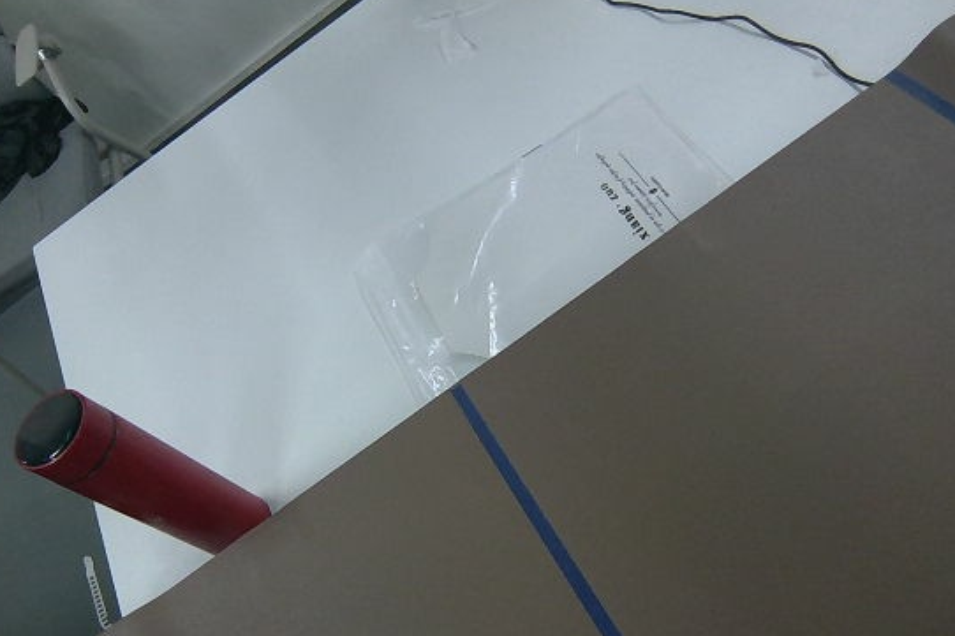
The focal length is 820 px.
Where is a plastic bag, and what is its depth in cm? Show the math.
Location: (473, 272)
Opposite edges: (384, 335), (673, 130)
Apparent span = sqrt((673 - 384)^2 + (335 - 130)^2) = 354 px
Actual span ≈ 34.5 cm
Depth = focal length * actual span / apparent span = 820 * 34.5 / 354 = 79.9 cm
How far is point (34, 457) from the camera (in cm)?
56.5
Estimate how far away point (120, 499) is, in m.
0.613
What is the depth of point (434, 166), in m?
0.892
